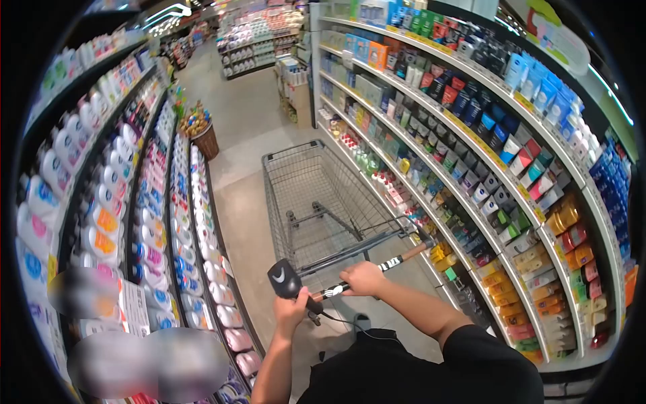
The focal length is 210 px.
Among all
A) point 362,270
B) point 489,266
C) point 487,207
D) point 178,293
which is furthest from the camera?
point 489,266

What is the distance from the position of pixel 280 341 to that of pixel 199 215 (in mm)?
1284

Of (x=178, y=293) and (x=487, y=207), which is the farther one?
(x=487, y=207)

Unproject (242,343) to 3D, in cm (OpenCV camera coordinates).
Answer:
(-51.2, 76.5, 93.6)

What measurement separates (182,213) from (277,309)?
1098mm

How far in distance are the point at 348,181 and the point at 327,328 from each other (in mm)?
999

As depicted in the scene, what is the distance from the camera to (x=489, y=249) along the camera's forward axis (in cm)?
85.5

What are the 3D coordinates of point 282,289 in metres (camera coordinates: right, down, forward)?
(-0.111, 0.181, 0.444)

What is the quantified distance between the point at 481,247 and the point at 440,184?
1.495ft

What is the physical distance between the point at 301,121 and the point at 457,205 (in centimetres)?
183.8

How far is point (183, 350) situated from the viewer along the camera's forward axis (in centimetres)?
51.3

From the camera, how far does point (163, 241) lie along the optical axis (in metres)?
0.735

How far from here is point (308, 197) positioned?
4.308 ft

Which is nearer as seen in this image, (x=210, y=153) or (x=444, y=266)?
(x=444, y=266)

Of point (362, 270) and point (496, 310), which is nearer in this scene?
point (362, 270)

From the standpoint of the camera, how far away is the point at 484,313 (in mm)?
956

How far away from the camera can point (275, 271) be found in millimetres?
477

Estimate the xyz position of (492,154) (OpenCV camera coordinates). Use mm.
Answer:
(680, -237, 642)

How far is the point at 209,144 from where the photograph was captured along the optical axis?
1.876 meters

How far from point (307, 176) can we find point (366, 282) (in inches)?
37.52

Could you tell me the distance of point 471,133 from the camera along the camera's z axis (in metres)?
0.713

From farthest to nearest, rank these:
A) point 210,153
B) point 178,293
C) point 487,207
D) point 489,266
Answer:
point 210,153 > point 489,266 > point 487,207 > point 178,293

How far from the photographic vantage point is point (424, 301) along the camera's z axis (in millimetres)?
388
